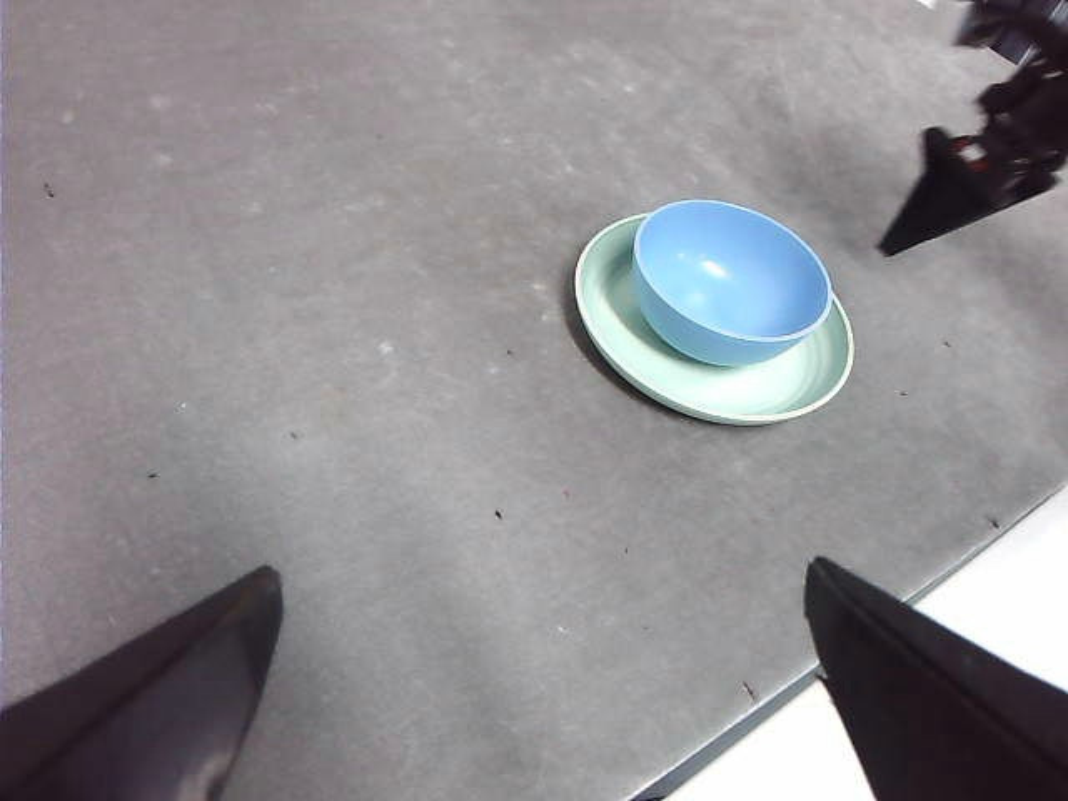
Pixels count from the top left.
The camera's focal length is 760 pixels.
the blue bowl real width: 13.0cm
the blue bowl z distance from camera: 54.9cm
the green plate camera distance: 51.5cm
